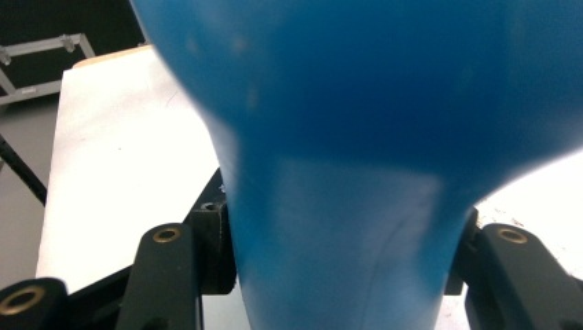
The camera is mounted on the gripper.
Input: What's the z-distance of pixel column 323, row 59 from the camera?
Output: about 3.5 cm
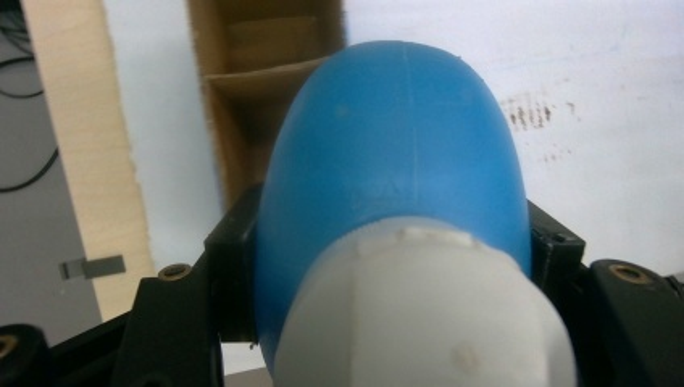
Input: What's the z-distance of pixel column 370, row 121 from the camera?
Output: about 8.6 cm
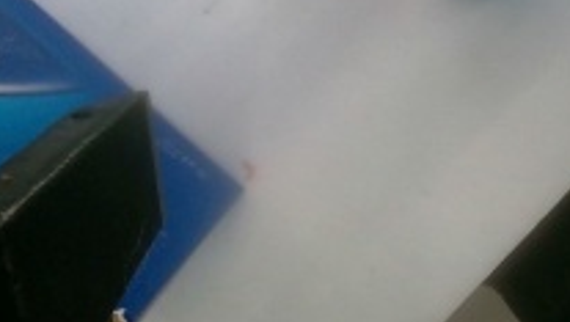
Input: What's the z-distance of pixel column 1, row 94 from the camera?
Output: about 24.5 cm
